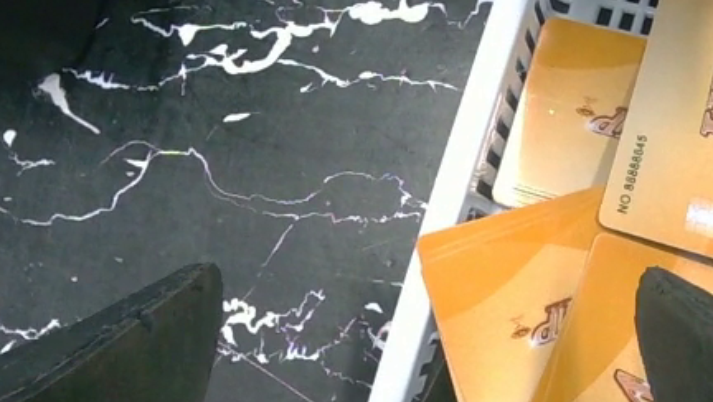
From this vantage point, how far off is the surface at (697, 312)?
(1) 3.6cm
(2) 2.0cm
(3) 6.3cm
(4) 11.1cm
(4) 11.1cm
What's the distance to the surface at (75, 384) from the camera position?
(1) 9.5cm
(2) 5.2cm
(1) 9.5cm
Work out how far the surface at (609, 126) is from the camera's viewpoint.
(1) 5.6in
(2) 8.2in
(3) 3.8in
(2) 8.2in
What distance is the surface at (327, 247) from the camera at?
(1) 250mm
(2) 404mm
(1) 250mm
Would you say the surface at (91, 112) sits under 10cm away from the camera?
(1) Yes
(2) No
(2) No
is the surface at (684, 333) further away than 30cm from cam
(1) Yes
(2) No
(2) No
